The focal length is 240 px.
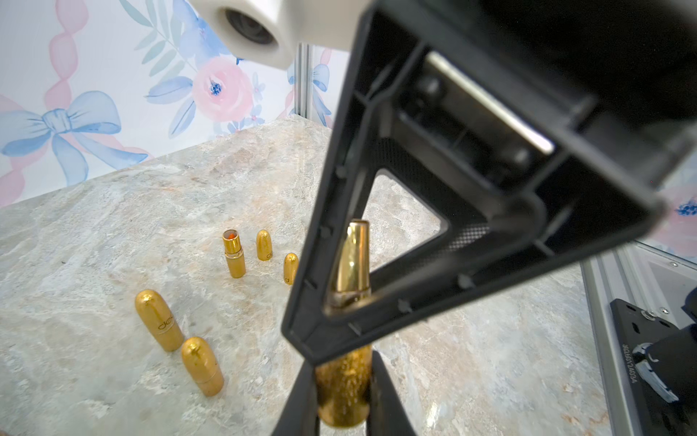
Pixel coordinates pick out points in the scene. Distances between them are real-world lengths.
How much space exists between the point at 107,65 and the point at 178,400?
45.2 cm

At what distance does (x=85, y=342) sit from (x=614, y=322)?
0.603 m

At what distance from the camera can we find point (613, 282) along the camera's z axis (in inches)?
14.75

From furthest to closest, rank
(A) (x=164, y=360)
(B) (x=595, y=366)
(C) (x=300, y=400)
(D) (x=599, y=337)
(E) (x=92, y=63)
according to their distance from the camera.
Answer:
(E) (x=92, y=63) > (D) (x=599, y=337) > (B) (x=595, y=366) > (A) (x=164, y=360) > (C) (x=300, y=400)

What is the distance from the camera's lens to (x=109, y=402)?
198 millimetres

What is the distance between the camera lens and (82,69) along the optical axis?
34.9cm

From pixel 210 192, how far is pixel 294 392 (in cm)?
40.6

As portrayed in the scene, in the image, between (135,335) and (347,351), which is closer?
(347,351)

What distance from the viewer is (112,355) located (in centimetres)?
22.2

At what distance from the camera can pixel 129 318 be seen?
24.7 centimetres

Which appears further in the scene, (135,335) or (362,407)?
(135,335)

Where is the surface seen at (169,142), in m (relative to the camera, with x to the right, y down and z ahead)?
(-0.343, -0.146, 0.480)

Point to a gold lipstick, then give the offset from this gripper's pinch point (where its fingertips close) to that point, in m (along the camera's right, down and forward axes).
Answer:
(344, 400), offset (0.000, -0.004, -0.028)

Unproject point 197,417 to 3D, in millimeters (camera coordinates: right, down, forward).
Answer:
(-120, 150, 199)

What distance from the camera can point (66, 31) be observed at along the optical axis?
1.063 ft

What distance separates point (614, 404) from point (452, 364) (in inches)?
6.57

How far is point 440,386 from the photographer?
0.787 ft

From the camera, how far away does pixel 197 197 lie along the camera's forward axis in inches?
15.30
